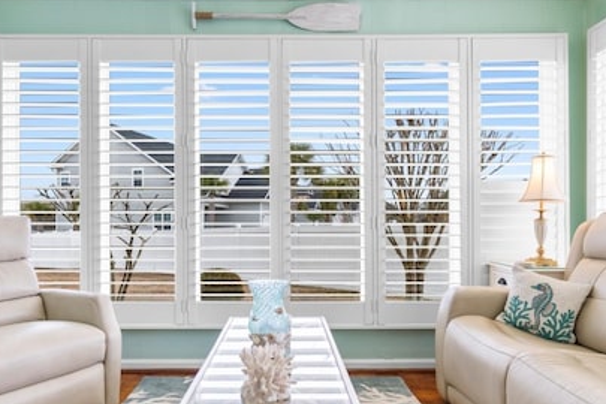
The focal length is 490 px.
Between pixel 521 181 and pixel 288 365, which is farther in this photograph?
pixel 521 181

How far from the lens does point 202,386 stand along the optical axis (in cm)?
158

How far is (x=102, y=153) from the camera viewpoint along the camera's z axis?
333 centimetres

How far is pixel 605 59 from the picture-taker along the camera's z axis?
334 centimetres

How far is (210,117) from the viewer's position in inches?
133

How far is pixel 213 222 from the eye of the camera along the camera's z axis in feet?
11.0

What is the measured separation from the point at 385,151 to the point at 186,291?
5.48 feet

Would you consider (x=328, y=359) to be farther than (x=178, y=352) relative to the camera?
No

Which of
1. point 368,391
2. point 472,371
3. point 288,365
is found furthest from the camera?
point 368,391

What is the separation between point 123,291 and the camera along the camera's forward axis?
3310 mm

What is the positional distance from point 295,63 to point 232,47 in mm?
449

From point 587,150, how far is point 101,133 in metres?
3.36

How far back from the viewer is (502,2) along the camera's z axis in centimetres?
359

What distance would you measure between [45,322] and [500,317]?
8.07ft

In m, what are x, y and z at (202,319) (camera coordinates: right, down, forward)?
(-0.69, 0.81, 3.32)

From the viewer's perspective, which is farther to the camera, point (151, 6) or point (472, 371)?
point (151, 6)

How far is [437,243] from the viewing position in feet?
11.2

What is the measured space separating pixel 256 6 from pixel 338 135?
3.54 ft

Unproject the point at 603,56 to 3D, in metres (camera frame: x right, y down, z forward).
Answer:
(1.95, -0.95, 3.36)

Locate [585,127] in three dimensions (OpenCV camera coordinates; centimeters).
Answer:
(195, -51, 354)

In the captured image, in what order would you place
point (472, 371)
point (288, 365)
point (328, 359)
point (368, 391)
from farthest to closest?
1. point (368, 391)
2. point (472, 371)
3. point (328, 359)
4. point (288, 365)

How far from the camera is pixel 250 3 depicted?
3495 millimetres

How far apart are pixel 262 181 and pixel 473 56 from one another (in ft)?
5.52
